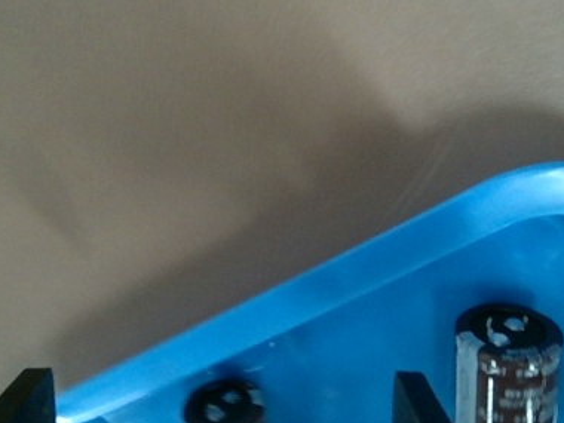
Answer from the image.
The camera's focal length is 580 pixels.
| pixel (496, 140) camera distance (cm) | 17 |
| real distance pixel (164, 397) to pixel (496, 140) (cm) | 16 |
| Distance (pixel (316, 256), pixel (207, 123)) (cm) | 6 |
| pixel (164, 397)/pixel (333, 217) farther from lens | pixel (164, 397) |
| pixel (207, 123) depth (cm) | 19 |
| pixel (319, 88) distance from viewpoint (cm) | 18 |
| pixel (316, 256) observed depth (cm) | 20 |
